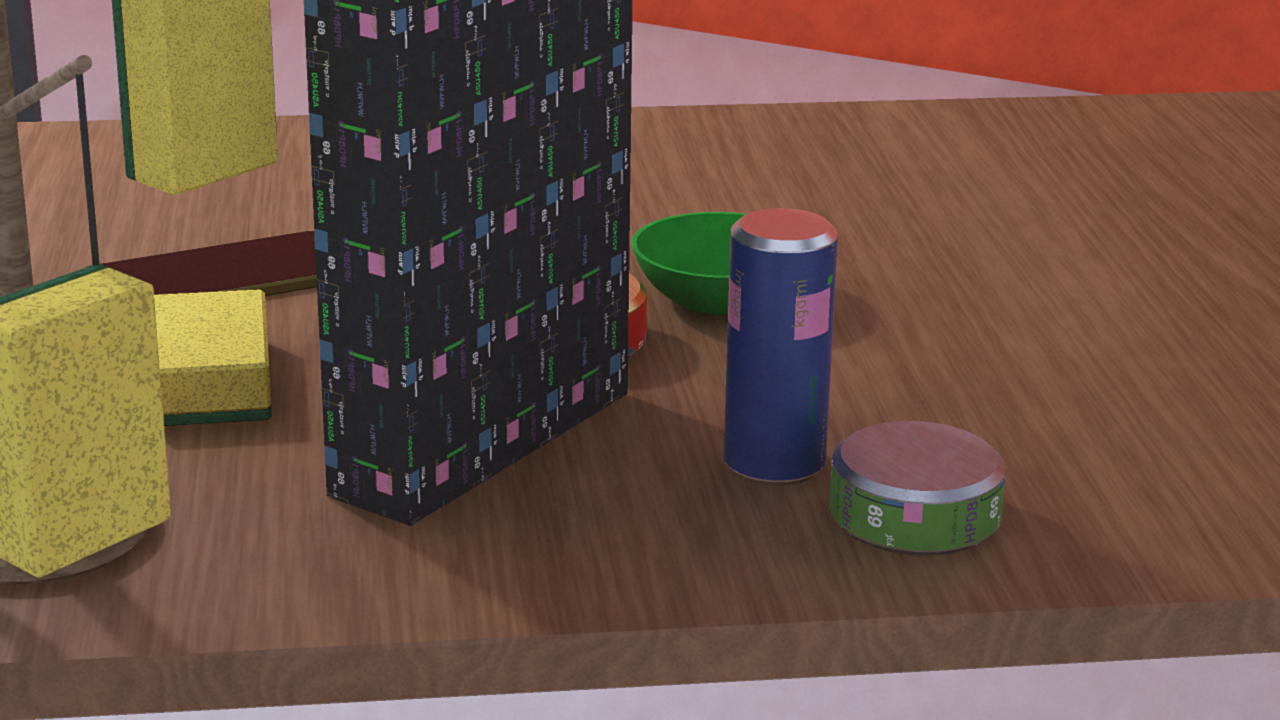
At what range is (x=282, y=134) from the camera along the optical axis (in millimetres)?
1683

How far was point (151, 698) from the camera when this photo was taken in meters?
1.040

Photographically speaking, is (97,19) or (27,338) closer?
(27,338)

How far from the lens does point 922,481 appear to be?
112.0cm

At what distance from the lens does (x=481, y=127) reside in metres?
1.113

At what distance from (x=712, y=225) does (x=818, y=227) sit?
297mm

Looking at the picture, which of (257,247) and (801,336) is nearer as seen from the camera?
(801,336)

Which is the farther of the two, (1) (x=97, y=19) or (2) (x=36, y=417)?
(1) (x=97, y=19)

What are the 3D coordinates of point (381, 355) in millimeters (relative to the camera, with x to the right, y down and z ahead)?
(-124, -2, 1116)

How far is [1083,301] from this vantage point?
4.655ft

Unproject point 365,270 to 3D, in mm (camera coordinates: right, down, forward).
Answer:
(-130, -42, 1103)

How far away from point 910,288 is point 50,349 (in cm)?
66.0

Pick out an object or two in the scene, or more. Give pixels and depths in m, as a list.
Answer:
- can (779,345): 1.154 m

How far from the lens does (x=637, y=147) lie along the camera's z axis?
166.8 cm

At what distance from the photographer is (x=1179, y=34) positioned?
405.5 cm

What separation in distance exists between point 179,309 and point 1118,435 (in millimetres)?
521

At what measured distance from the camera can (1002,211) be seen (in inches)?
61.39

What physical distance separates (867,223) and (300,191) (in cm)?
38.2
